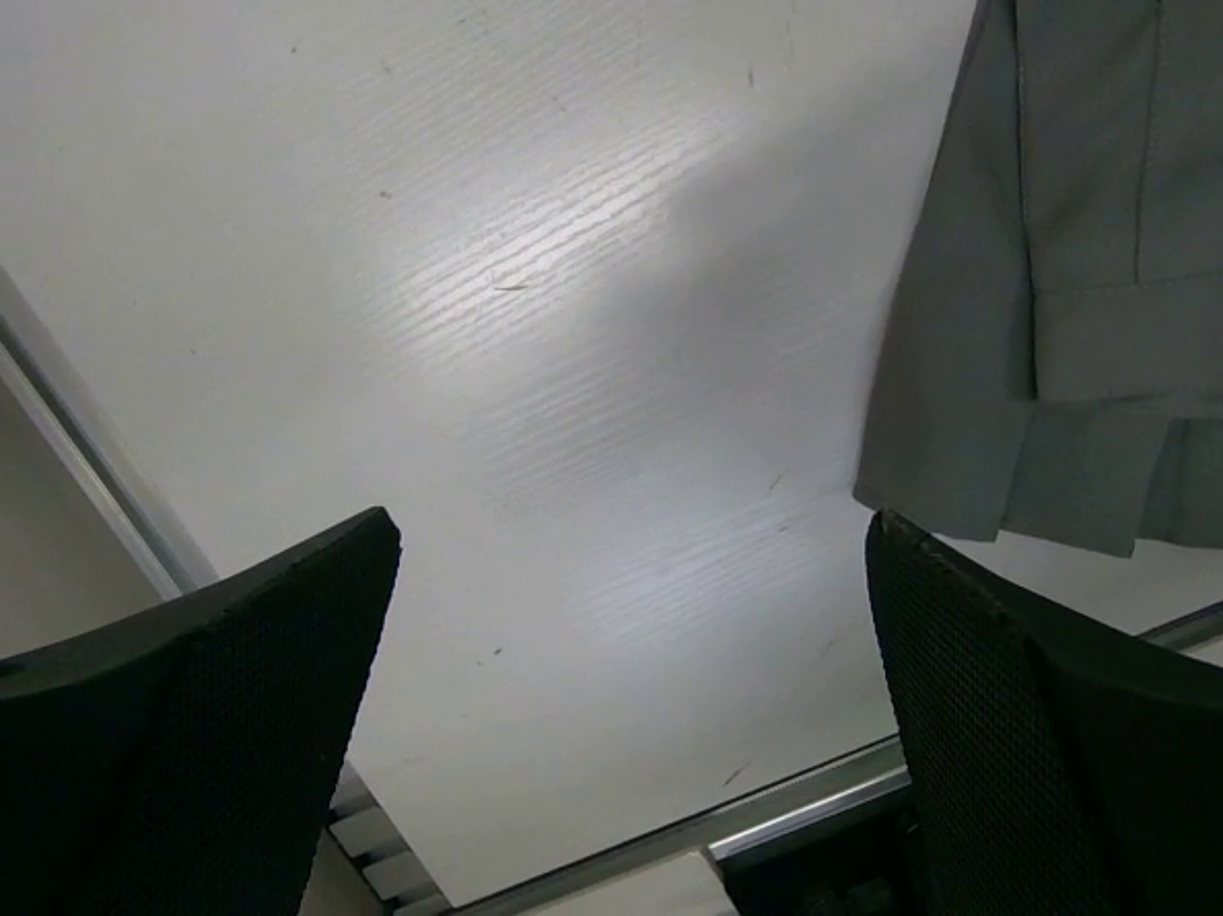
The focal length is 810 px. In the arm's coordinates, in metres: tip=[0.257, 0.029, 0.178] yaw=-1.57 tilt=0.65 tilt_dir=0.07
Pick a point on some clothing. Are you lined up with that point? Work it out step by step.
Clothing: at (1096, 381)
Spot straight below the gripper: (668, 372)
Gap right in the picture: about 0.155 m
Gap up in the picture: about 0.002 m
Picture right, in the arm's axes = (cos(yaw), sin(yaw)) = (cos(-1.57), sin(-1.57)) = (0.001, -1.000)
Picture up, in the arm's axes = (-sin(yaw), cos(yaw)) = (1.000, 0.001)
Move = gap right * picture right + gap up * picture up = 0.155 * (0.001, -1.000) + 0.002 * (1.000, 0.001) = (0.002, -0.155) m
Target = tip + move = (0.257, 0.029) + (0.002, -0.155) = (0.259, -0.126) m
Length of the move = sqrt(0.002^2 + (-0.155)^2) = 0.155 m
Lined up (within 0.02 m)? 0.155 >= 0.02, so no
